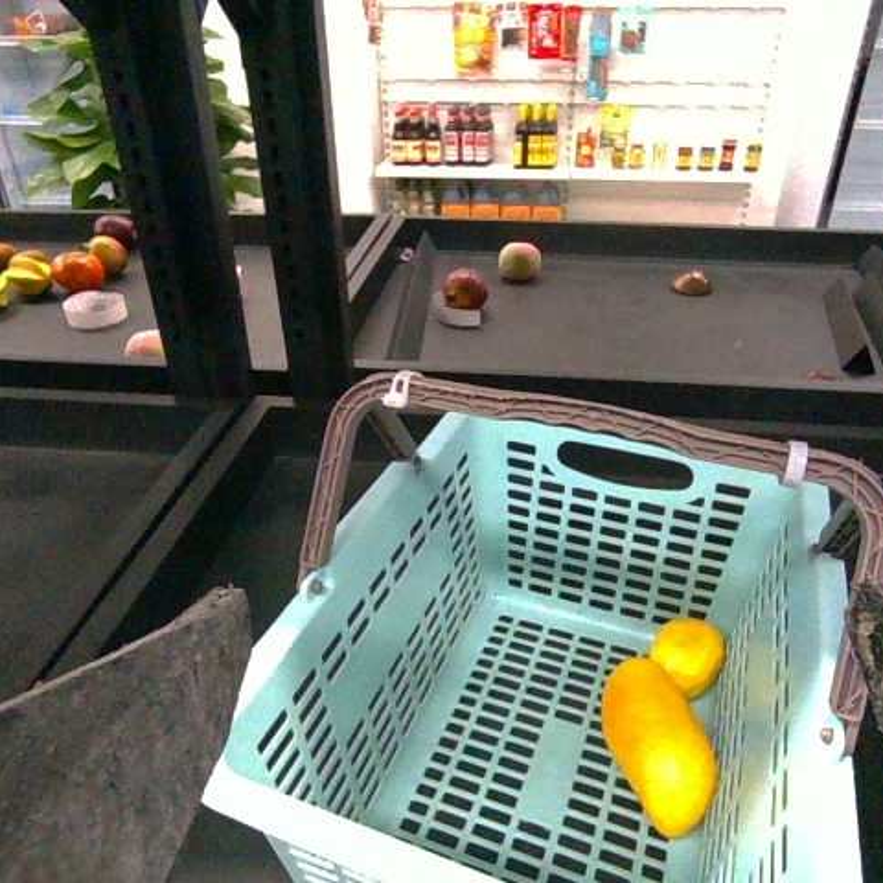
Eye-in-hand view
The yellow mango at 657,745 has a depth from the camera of 19.5 inches.
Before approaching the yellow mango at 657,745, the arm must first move 4.7 inches to the right and 13.9 inches down.
